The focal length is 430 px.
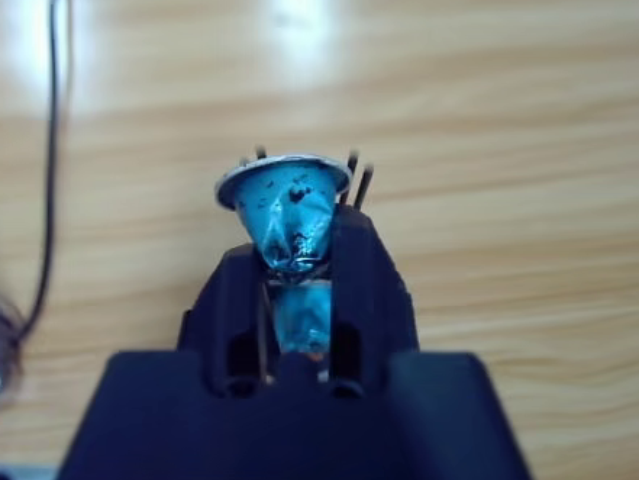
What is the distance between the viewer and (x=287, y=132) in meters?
0.389

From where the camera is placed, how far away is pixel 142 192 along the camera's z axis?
363 mm

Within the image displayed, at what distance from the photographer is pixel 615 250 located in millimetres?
372

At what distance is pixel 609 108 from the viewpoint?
41.4 centimetres

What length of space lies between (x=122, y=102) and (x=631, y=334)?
47.2 centimetres

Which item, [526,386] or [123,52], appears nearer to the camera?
[526,386]

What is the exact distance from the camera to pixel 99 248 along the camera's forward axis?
0.346m

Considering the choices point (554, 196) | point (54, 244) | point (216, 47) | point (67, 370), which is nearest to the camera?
point (67, 370)

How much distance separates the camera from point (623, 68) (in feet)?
1.408

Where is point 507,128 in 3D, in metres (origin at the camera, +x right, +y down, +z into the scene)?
(0.169, -0.100, 0.402)

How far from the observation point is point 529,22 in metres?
0.440

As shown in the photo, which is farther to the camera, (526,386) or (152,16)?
(152,16)

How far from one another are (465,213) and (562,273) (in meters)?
0.090

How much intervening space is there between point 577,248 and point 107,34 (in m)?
0.467

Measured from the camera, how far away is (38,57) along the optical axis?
1.305 ft

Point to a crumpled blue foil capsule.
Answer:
(293,221)

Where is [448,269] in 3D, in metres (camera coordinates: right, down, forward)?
(0.105, 0.024, 0.359)

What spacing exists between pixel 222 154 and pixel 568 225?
0.302 meters
